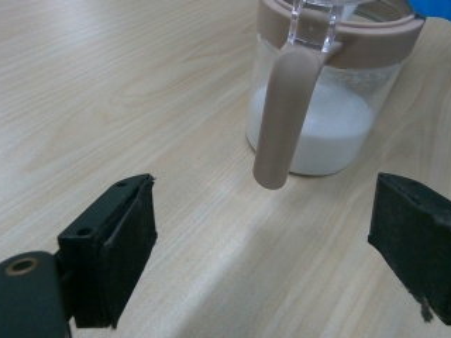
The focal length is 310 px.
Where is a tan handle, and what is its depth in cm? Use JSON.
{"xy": [300, 61], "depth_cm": 11.4}
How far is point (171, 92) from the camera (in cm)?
24.4
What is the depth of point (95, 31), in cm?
30.4
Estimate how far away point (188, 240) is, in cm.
15.8
